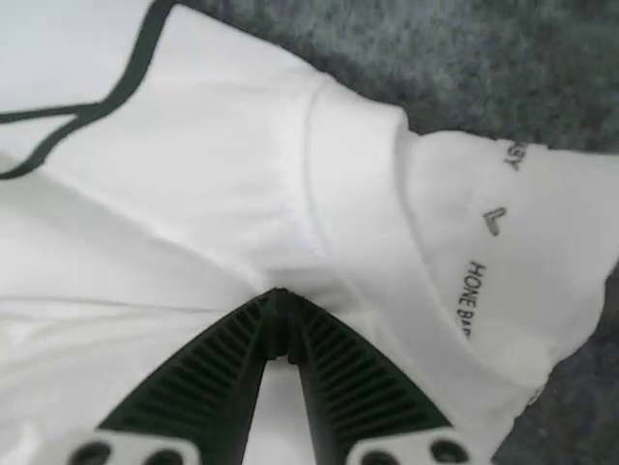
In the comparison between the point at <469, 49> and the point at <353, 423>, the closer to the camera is the point at <353, 423>.
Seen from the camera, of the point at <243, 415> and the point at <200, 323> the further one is the point at <200, 323>.
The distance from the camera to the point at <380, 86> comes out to 11.4 cm.
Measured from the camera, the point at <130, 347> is 12.8 cm away.
